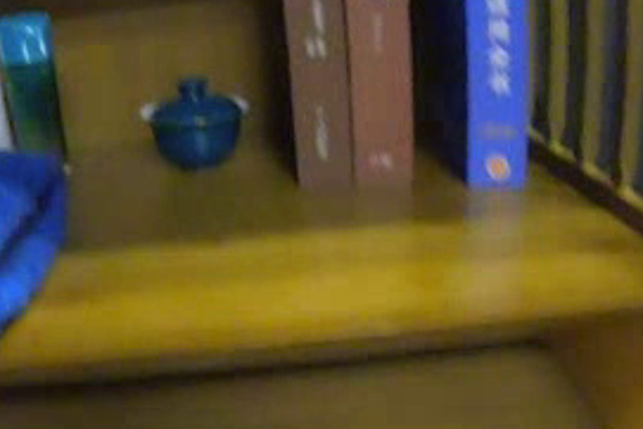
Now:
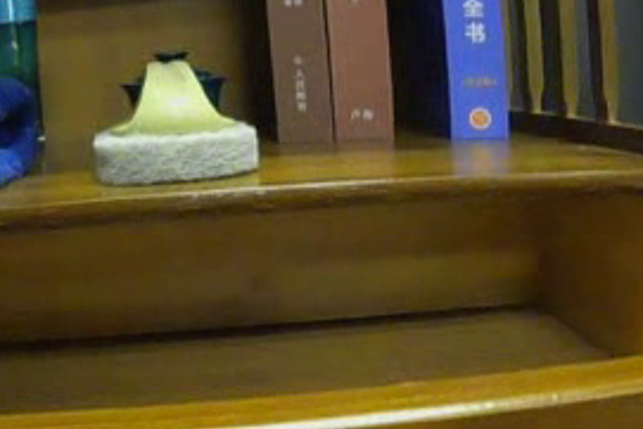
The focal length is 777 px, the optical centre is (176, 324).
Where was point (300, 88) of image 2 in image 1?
[320, 138]
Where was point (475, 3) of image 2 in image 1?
[501, 51]
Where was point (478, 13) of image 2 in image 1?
[503, 61]
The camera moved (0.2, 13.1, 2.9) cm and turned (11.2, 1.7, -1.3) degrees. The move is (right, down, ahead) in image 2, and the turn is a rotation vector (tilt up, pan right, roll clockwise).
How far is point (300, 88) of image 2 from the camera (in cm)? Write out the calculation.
Match in image 1: (320, 138)
Lens distortion: too large to triangulate
Depth by eye ≈ 46.3 cm
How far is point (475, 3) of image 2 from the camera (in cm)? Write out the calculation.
Match in image 1: (501, 51)
Lens distortion: too large to triangulate
Depth by eye ≈ 42.2 cm
